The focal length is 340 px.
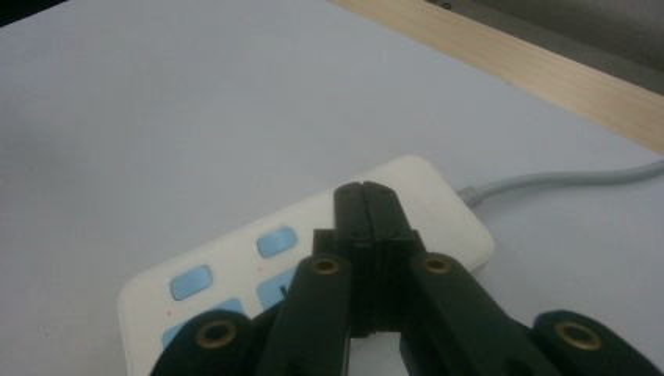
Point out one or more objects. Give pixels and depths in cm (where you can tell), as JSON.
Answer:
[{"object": "buttons", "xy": [277, 240], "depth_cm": 16.0}, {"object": "grey cord", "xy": [564, 180]}]

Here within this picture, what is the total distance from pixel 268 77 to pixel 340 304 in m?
0.239

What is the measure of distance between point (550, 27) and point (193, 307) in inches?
74.19

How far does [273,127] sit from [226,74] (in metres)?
0.073

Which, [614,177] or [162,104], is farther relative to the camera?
[162,104]

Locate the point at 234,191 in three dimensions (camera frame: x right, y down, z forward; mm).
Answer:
(-60, 2, 212)

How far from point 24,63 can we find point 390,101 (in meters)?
0.311

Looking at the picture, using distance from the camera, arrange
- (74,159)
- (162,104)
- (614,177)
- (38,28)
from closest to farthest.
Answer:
(614,177) < (74,159) < (162,104) < (38,28)

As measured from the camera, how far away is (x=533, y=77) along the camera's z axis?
0.295 m

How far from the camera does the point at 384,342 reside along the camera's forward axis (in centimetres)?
16.3

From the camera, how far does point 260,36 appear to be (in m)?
0.296

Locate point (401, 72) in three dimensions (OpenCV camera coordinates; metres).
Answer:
(0.056, -0.092, 0.269)

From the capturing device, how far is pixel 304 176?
0.216 m

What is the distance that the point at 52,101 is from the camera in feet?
0.860

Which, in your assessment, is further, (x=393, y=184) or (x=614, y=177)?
(x=614, y=177)

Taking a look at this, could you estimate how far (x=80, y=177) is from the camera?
221 mm

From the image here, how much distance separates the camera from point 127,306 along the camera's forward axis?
5.76 inches

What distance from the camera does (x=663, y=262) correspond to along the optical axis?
0.182 m
